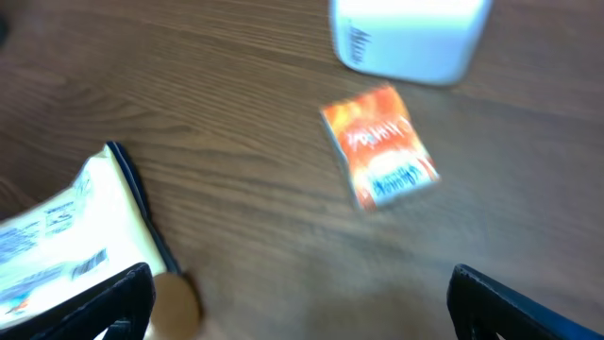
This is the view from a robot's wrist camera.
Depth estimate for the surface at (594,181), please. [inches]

7.1 in

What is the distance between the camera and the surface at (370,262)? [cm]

20.1 cm

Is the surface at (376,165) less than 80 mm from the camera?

No

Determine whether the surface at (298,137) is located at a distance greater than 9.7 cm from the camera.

Yes

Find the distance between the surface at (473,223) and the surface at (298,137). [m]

0.135 m

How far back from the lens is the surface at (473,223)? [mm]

192 mm

